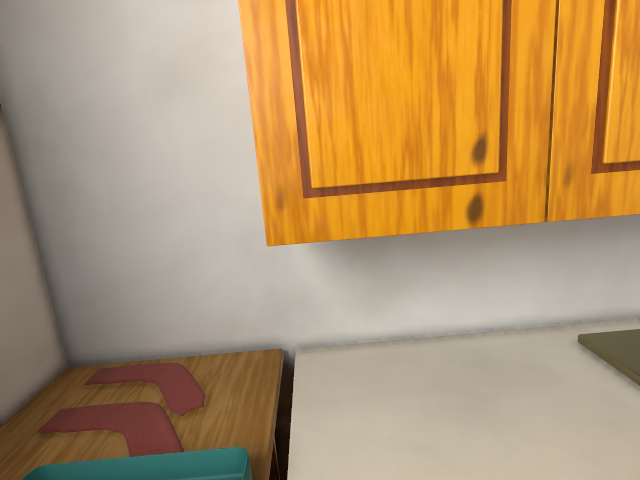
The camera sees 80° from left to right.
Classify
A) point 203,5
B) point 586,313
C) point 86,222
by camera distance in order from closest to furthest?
1. point 203,5
2. point 86,222
3. point 586,313

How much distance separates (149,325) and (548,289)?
114.6 centimetres

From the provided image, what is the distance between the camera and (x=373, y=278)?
1072 mm

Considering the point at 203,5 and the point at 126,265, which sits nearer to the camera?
the point at 203,5

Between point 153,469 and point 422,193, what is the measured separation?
65.8 centimetres

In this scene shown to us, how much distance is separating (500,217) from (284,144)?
386 mm

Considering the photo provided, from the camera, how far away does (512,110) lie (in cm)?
61.3

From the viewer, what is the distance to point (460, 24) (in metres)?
0.575

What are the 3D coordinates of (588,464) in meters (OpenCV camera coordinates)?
(0.457, 0.382, 0.648)

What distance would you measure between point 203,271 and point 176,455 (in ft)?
1.631

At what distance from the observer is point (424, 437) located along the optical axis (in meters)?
0.738

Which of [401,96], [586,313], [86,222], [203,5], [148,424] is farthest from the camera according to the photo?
[586,313]

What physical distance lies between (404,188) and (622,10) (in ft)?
1.364

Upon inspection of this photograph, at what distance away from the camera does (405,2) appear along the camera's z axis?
56.6 cm

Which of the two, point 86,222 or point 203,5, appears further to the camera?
point 86,222

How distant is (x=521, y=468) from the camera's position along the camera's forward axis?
651mm

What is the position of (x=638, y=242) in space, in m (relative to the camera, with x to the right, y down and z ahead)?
(0.895, 0.007, 1.071)

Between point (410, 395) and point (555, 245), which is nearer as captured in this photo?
point (410, 395)

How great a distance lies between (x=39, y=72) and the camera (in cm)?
92.8

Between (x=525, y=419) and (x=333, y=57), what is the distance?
2.522 feet

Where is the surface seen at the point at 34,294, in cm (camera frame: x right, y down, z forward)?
(-74.8, 14.3, 99.8)

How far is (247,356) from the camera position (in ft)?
3.486

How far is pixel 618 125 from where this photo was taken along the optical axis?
61.6 centimetres
